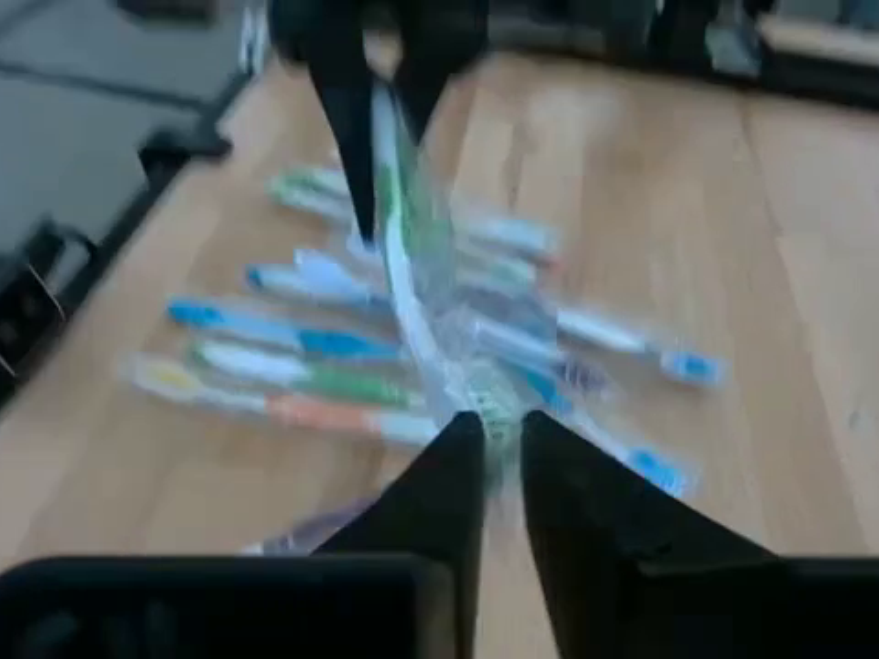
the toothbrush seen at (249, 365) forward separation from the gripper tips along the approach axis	7.2 in
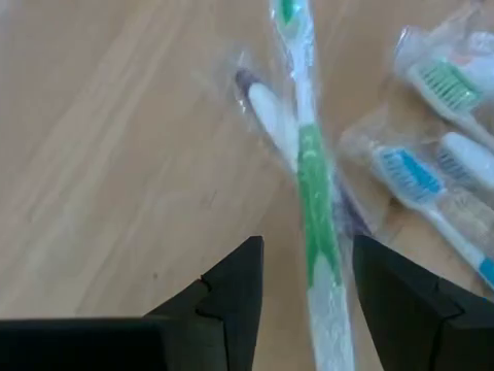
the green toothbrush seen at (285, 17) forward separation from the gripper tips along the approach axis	3.0 in
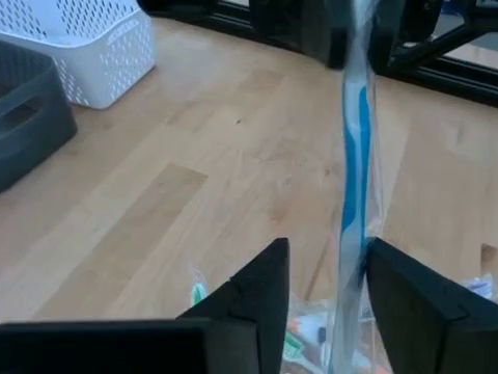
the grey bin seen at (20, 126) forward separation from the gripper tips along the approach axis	8.4 in
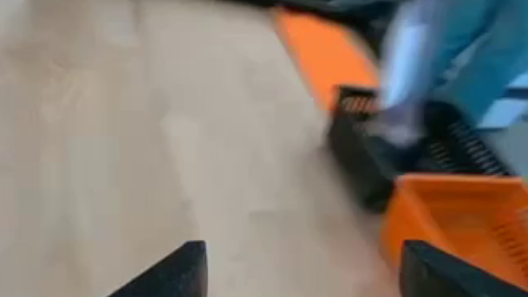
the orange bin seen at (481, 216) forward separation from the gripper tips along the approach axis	12.9 in
